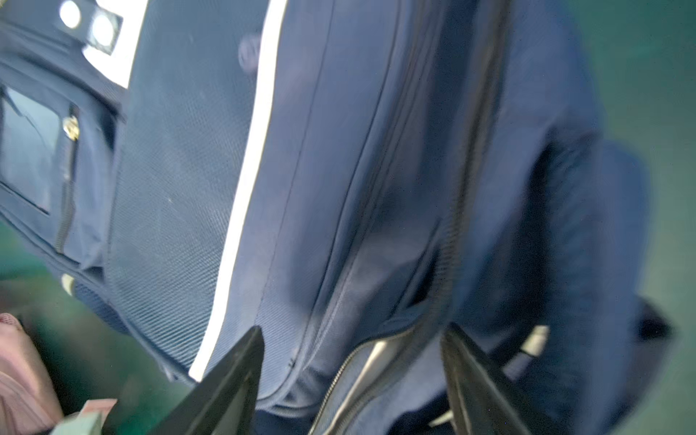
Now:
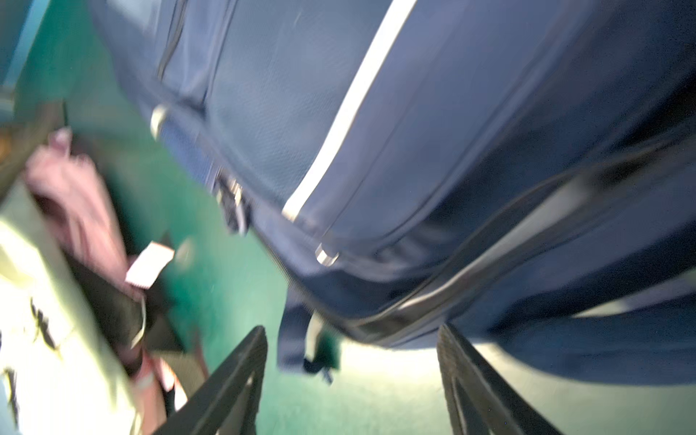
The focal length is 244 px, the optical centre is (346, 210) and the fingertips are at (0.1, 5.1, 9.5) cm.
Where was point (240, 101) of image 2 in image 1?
[134, 274]
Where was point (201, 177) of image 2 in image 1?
[122, 330]
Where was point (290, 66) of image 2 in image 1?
[172, 242]
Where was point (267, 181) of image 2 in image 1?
[171, 349]
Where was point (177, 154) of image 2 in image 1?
[96, 311]
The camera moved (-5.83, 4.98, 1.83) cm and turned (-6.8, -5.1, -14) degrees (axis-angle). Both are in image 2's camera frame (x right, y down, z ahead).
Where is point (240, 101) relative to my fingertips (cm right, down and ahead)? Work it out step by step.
Same point in image 1: (134, 274)
Lens distortion: small, but non-square pixels can throw off triangulation
Depth: about 15.0 cm
Right of the camera: about -6.6 cm
Down from the camera: about -6.2 cm
From the fingertips = (right, down, depth) - fingertips = (-6.6, -6.2, 15.0) - (0.1, 5.1, 9.5) = (-6.7, -11.3, 5.5) cm
Between the fingers? no
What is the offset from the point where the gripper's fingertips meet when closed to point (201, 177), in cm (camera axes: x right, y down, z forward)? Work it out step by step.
Same point in image 1: (122, 330)
Lens distortion: small, but non-square pixels can throw off triangulation
Depth: about 21.1 cm
Right of the camera: about -12.6 cm
Down from the camera: about -2.7 cm
From the fingertips = (right, down, depth) - fingertips = (-12.6, -2.7, 21.1) - (0.1, 5.1, 9.5) = (-12.7, -7.8, 11.6) cm
Between the fingers? no
